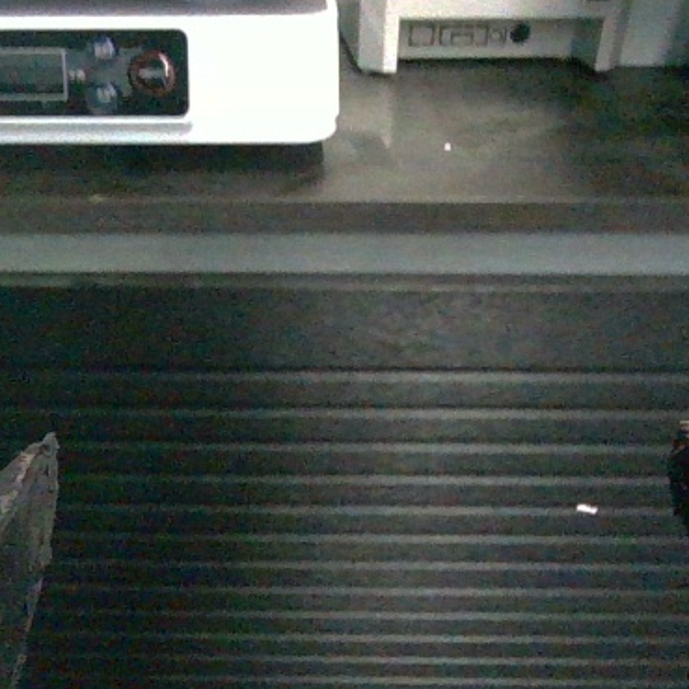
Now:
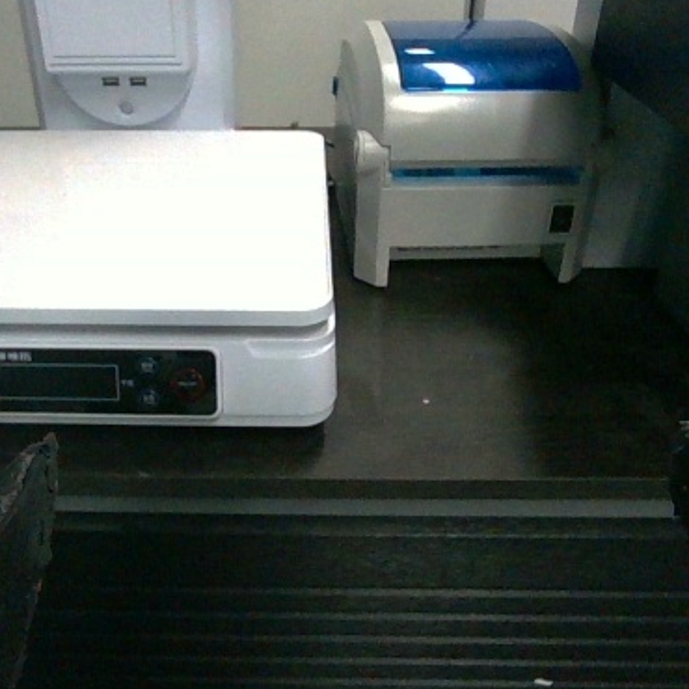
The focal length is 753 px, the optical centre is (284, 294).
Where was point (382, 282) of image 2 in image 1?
[391, 66]
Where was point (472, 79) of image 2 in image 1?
out of view
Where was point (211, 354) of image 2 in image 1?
[181, 34]
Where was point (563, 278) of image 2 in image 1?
[600, 65]
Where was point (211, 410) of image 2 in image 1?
[181, 108]
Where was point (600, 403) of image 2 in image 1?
[658, 150]
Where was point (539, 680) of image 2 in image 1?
[581, 507]
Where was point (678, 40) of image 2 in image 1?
out of view
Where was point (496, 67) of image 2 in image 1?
out of view
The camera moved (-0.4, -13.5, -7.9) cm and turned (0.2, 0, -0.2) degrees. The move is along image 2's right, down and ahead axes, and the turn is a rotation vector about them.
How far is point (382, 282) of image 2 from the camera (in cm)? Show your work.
Match in image 1: (391, 66)
Lens distortion: small
With the camera's turn undone = (391, 66) rotated by (-0.2, 0, 0.2) degrees = (392, 69)
Parallax in y = 69 - 282 = -213 px
Pixels from centre = 69 - 294 = -225 px
Depth = (focal length * move down - pixels from centre * move ahead) / parallax = (753 * (-13.5) - (-225) * (-7.9)) / (-213) = (-10165.5 - 1777.5) / (-213) = -11943 / (-213) = 56.1 cm
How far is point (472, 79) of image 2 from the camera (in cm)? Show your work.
Match in image 1: out of view, so can't triangulate
Estimated depth ~ 50.9 cm
